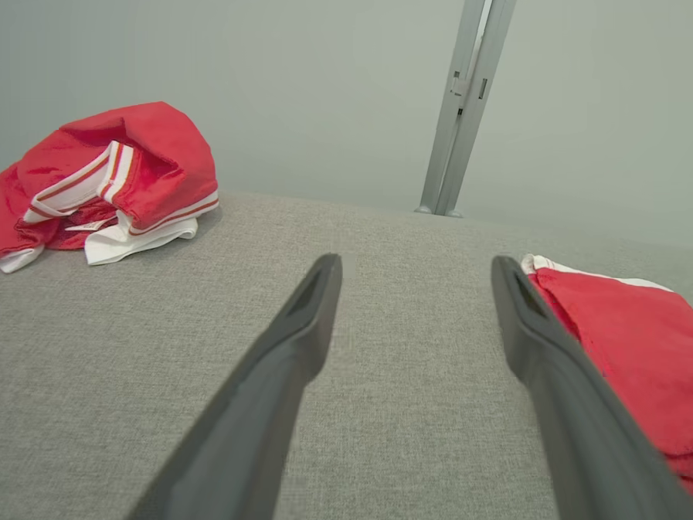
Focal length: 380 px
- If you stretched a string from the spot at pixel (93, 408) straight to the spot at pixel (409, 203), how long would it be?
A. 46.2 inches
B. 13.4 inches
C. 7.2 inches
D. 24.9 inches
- D
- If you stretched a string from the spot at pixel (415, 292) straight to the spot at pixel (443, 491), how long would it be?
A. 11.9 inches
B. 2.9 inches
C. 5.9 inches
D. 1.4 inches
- C
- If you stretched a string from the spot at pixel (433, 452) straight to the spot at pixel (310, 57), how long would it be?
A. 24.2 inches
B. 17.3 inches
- A
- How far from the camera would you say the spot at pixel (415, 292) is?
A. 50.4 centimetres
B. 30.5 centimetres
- B
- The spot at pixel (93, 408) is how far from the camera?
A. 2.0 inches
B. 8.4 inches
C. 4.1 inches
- B
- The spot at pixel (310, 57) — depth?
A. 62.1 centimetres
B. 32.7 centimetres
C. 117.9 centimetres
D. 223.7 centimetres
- A
